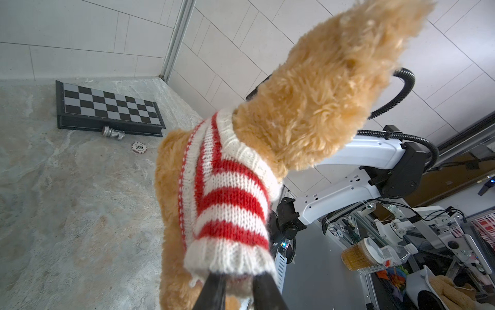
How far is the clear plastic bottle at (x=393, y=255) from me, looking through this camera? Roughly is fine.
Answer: About 68 centimetres
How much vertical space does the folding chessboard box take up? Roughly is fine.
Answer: About 4 centimetres
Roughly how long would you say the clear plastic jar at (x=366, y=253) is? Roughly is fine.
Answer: About 15 centimetres
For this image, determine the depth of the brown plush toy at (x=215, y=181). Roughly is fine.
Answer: About 10 centimetres
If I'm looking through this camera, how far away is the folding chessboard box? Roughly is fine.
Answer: About 44 centimetres
